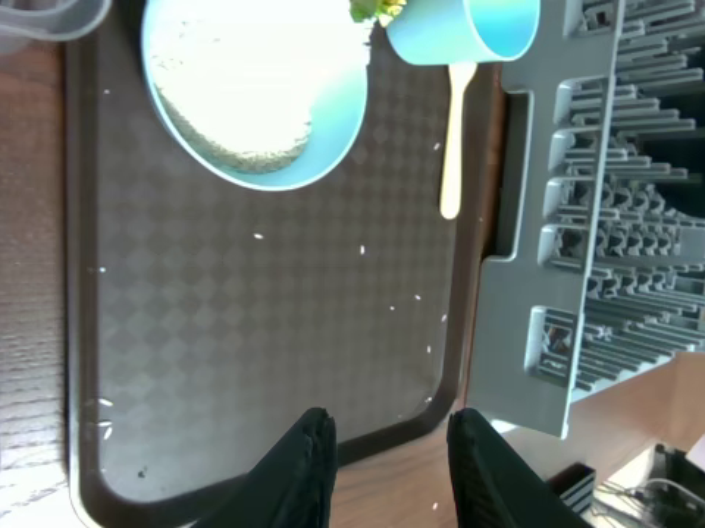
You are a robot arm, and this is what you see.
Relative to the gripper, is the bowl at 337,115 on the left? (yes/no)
yes
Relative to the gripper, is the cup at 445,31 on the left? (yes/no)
no
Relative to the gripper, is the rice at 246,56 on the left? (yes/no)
yes
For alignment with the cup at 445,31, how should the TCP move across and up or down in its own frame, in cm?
To line the gripper up with the cup at 445,31 in its own frame, it should move 3.5 cm to the right and 7.3 cm up.
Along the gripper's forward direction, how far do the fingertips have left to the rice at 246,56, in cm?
Looking down the gripper's axis, the fingertips are behind the rice at 246,56 by 21.8 cm.
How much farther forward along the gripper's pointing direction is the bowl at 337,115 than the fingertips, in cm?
To be level with the bowl at 337,115, the gripper must still advance 22.1 cm.
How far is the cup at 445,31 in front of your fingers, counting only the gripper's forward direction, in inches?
The forward distance from the fingertips along the gripper's pointing direction to the cup at 445,31 is 10.0 in.
